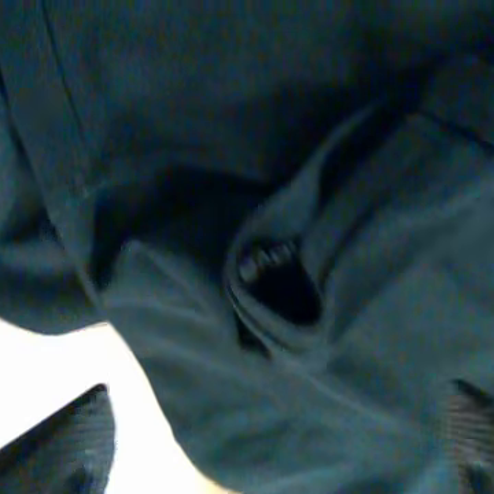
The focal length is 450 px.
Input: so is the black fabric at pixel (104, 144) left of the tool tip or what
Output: yes
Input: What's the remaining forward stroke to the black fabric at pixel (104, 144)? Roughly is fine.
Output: 8 cm
